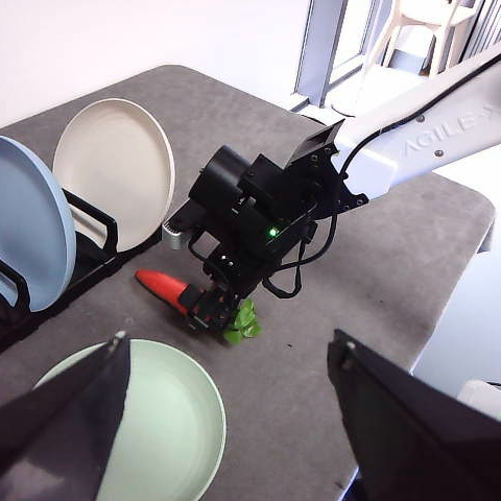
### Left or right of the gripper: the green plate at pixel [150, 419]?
Left.

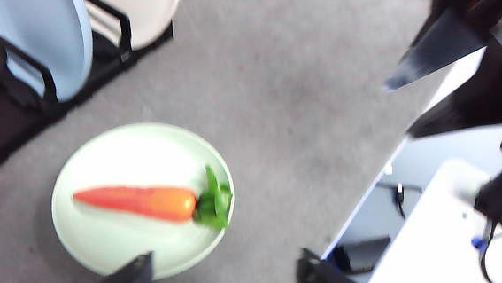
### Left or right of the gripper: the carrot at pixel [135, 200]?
Left.

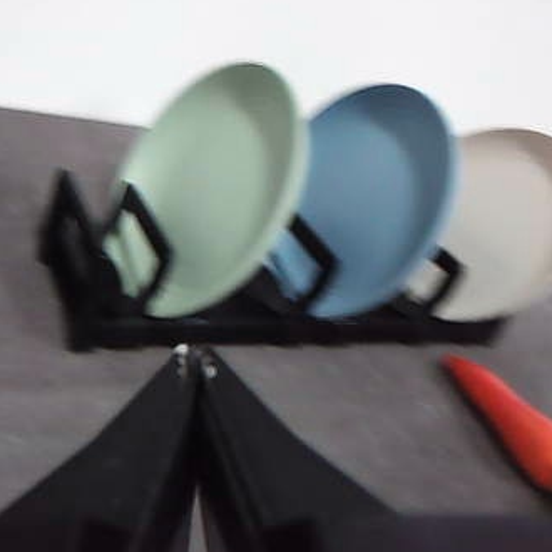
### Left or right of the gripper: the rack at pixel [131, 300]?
Left.

